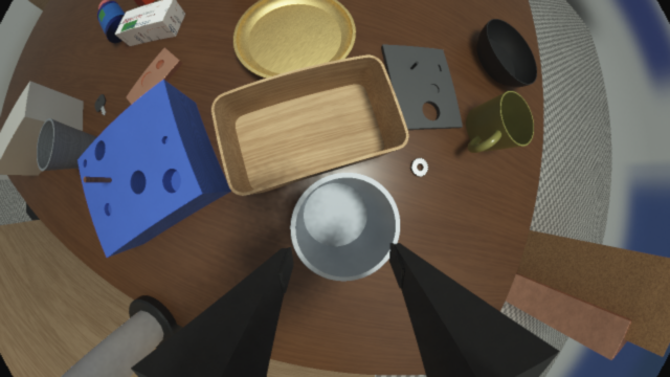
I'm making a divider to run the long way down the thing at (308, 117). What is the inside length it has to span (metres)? 0.16 meters
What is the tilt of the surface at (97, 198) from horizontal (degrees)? 0°
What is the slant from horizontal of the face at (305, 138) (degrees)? 0°
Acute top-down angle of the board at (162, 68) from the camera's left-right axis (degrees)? 50°
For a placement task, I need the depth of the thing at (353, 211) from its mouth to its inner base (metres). 0.08 meters
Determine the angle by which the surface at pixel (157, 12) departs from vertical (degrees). 90°
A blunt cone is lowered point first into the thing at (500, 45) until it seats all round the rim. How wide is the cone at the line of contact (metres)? 0.12 meters
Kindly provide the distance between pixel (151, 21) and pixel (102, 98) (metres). 0.16 meters
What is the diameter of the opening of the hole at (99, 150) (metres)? 0.02 meters
